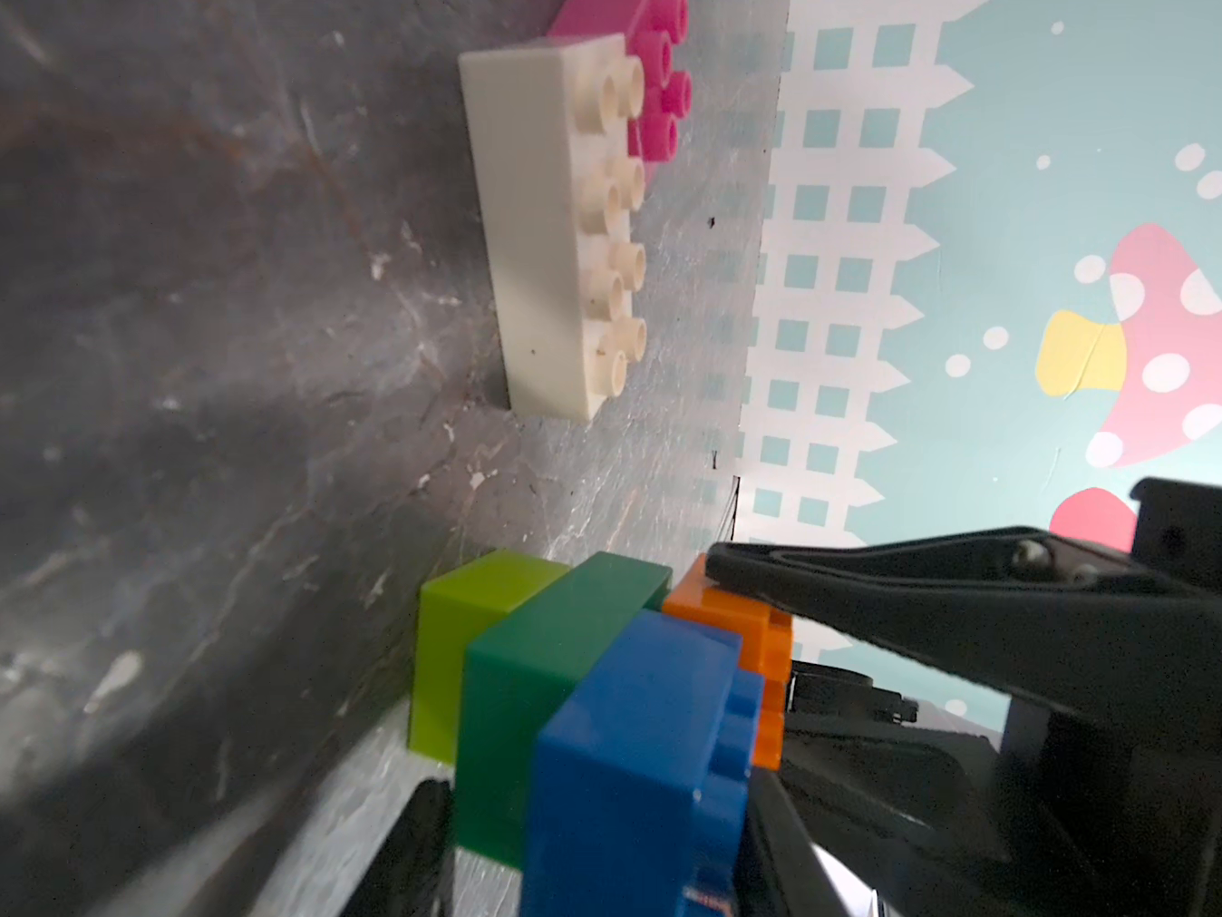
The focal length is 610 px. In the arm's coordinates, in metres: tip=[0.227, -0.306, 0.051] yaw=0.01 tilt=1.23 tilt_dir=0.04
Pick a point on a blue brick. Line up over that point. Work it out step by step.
Blue brick: at (650, 736)
Spot straight below the gripper: (517, 796)
Offset right in the image ≈ 0.000 m
Offset up in the image ≈ 0.021 m
Image right, in the arm's axes = (cos(yaw), sin(yaw)) = (cos(0.01), sin(0.01)) = (1.000, 0.010)
Image up, in the arm's axes = (-sin(yaw), cos(yaw)) = (-0.010, 1.000)
Move = offset right × image right + offset up × image up = 0.000 × (1.000, 0.010) + 0.021 × (-0.010, 1.000) = (0.000, 0.021) m
Goal = tip + move = (0.227, -0.306) + (0.000, 0.021) = (0.227, -0.285) m
Distance to move = √(0.000² + 0.021²) = 0.021 m
Lined up already (within 0.02 m)? 0.021 ≥ 0.02, so no
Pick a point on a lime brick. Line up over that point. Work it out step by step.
Lime brick: at (469, 597)
Spot straight below the gripper: (517, 796)
Offset right in the image ≈ 0.019 m (measured in the arm's xy plane; from this camera angle, the point appears left of the landing spot)
Offset up in the image ≈ 0.020 m
Image right, in the arm's axes = (cos(yaw), sin(yaw)) = (cos(0.01), sin(0.01)) = (1.000, 0.010)
Image up, in the arm's axes = (-sin(yaw), cos(yaw)) = (-0.010, 1.000)
Move = offset right × image right + offset up × image up = 0.019 × (1.000, 0.010) + 0.020 × (-0.010, 1.000) = (0.019, 0.020) m
Goal = tip + move = (0.227, -0.306) + (0.019, 0.020) = (0.246, -0.286) m
Distance to move = √(0.019² + 0.020²) = 0.028 m
Lined up already (within 0.02 m)? 0.028 ≥ 0.02, so no
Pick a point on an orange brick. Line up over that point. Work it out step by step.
Orange brick: at (698, 600)
Spot straight below the gripper: (517, 796)
Offset right in the image ≈ 0.052 m
Offset up in the image ≈ 0.005 m
Image right, in the arm's axes = (cos(yaw), sin(yaw)) = (cos(0.01), sin(0.01)) = (1.000, 0.010)
Image up, in the arm's axes = (-sin(yaw), cos(yaw)) = (-0.010, 1.000)
Move = offset right × image right + offset up × image up = 0.052 × (1.000, 0.010) + 0.005 × (-0.010, 1.000) = (0.052, 0.006) m
Goal = tip + move = (0.227, -0.306) + (0.052, 0.006) = (0.279, -0.300) m
Distance to move = √(0.052² + 0.006²) = 0.052 m
Lined up already (within 0.02 m)? 0.052 ≥ 0.02, so no
